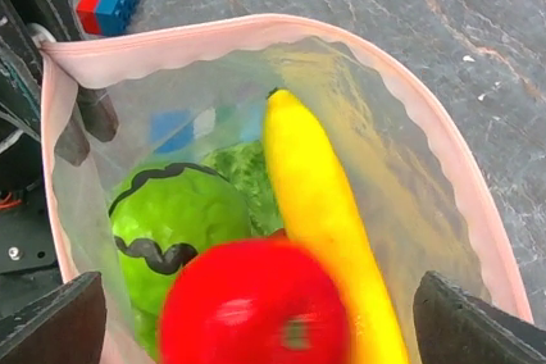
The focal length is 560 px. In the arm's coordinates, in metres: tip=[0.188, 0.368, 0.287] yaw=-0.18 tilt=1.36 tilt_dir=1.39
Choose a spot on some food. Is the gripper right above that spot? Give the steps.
Food: at (254, 327)
Going straight down, the gripper lands at: (262, 319)
Offset right in the image: about -0.003 m
Offset up in the image: about -0.003 m
Image right, in the arm's axes = (cos(yaw), sin(yaw)) = (cos(-0.18), sin(-0.18)) = (0.984, -0.179)
Image up, in the arm's axes = (-sin(yaw), cos(yaw)) = (0.179, 0.984)
Move = offset right * image right + offset up * image up = -0.003 * (0.984, -0.179) + (-0.003) * (0.179, 0.984) = (-0.003, -0.002) m
New position = tip + move = (0.188, 0.368) + (-0.003, -0.002) = (0.185, 0.366) m
Distance to move = sqrt((-0.003)^2 + (-0.002)^2) = 0.004 m
Lined up (within 0.02 m)? 0.004 < 0.02, so yes
